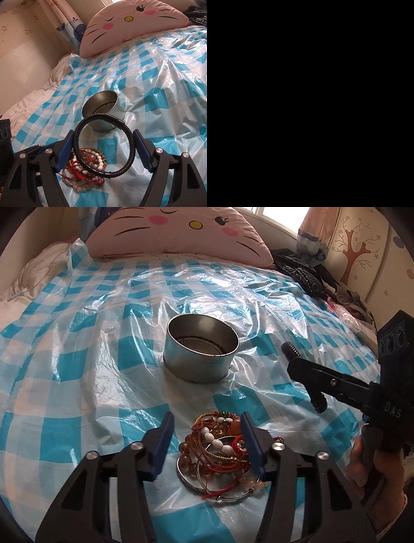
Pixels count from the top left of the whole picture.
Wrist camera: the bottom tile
Input: Would the blue-checked plastic sheet at pixel (x=103, y=336) be more than 100 mm from the camera in this shot? Answer yes or no.
Output: Yes.
Input: What's the spatial distance between pixel (x=273, y=460) and pixel (x=112, y=435), in mm? Reply in plain English.
Output: The distance from pixel (x=273, y=460) to pixel (x=112, y=435) is 129 mm.
Input: I'm trying to figure out if pixel (x=148, y=290) or pixel (x=112, y=435) is closer to the camera. Which? Reply in plain English.
Output: Between pixel (x=112, y=435) and pixel (x=148, y=290), the nearer to the camera turns out to be pixel (x=112, y=435).
Input: For my depth test, please say which of pixel (x=217, y=351) and pixel (x=137, y=423) is the farther object. Reply in plain English.
Output: Of pixel (x=217, y=351) and pixel (x=137, y=423), the more distant from the viewpoint is pixel (x=217, y=351).
